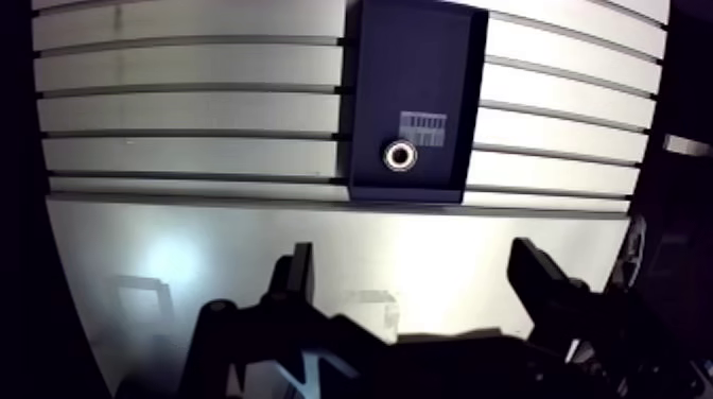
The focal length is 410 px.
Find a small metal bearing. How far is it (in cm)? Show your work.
Location: (399, 153)
Endpoints: (384, 155), (417, 155)
Size in pixels = 417 - 384 = 33 px
Physical size ~ 3.5 cm
Depth = focal length * physical size / size in pixels = 410 * 3.5 / 33 = 43.5 cm
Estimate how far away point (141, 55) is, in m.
0.373
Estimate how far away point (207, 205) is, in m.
0.438
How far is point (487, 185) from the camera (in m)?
0.461
